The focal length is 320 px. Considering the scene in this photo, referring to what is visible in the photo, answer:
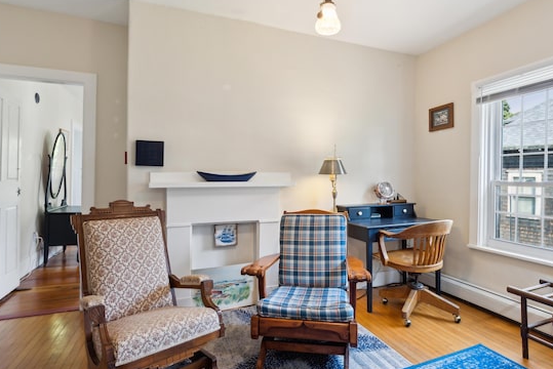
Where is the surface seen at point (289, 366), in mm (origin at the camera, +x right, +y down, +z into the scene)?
(92, 1167, 2103)

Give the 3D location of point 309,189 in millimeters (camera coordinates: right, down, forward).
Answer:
(351, 44, 3353)

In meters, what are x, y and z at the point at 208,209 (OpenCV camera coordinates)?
(-0.59, 0.22, 2.91)

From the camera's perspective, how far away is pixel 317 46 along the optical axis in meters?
3.34

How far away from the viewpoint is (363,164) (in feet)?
11.7

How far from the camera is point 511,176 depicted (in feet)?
9.13

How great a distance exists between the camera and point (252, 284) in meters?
3.12

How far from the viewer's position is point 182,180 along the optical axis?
9.49ft

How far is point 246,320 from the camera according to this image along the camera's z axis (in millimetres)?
2772

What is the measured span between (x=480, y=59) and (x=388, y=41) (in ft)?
3.09

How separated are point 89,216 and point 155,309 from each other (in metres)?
0.73

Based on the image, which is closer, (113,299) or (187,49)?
(113,299)

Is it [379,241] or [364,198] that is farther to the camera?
[364,198]

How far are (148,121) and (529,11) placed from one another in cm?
334

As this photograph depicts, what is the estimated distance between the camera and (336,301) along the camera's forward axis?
2.04m

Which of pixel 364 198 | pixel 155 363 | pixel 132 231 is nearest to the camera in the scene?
pixel 155 363

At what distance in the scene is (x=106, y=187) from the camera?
3.14 metres

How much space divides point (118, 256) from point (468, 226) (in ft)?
10.0

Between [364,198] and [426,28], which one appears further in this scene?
[364,198]

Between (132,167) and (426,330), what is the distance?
2.75 meters

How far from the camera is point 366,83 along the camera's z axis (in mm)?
3559

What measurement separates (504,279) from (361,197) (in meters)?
1.51

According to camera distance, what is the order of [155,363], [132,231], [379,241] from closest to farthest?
[155,363]
[132,231]
[379,241]
